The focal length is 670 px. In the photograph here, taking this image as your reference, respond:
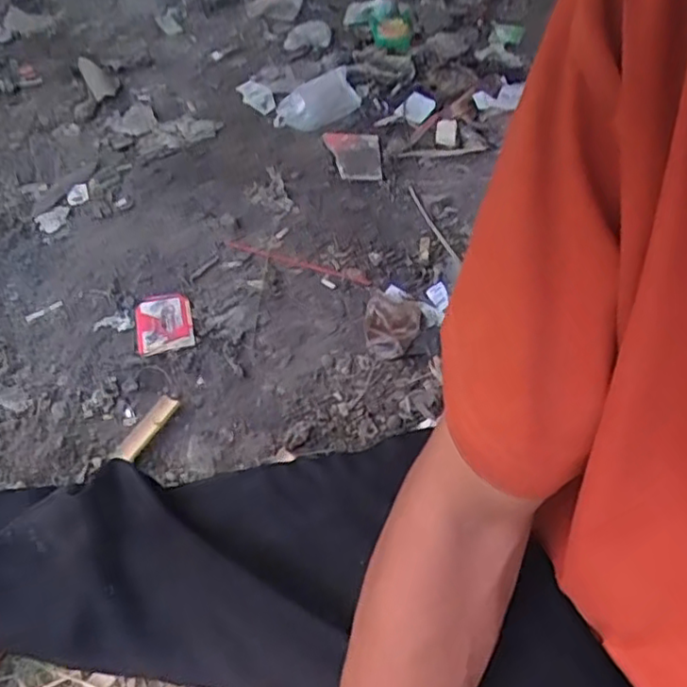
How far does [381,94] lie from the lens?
132.1 cm

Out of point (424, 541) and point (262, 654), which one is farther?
point (262, 654)

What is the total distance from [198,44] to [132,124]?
30.3cm

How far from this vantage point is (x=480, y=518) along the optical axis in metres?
0.325

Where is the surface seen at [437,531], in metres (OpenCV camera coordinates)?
(0.046, 0.092, 0.324)

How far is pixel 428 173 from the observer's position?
1186 millimetres

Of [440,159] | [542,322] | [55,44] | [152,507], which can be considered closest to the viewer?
[542,322]

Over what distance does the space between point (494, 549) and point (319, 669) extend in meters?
0.161

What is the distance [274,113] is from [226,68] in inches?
6.64

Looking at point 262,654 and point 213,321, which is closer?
point 262,654

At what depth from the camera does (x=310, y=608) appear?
42.4cm

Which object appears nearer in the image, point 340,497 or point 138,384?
point 340,497

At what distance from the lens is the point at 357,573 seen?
1.383 feet

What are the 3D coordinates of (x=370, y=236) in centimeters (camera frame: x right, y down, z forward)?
(4.4, -17.5, 108.5)

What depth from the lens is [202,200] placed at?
110.7 centimetres

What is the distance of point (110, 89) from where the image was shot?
130.3 cm

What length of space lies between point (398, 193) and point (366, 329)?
313 mm

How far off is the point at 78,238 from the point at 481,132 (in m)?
0.749

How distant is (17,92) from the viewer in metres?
1.398

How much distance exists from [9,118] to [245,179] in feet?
1.859

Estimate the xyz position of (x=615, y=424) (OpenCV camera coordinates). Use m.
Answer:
(0.104, 0.031, 0.254)

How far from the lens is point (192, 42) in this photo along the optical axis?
142.7 cm

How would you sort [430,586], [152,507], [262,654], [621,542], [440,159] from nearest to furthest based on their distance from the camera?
[621,542] < [430,586] < [262,654] < [152,507] < [440,159]
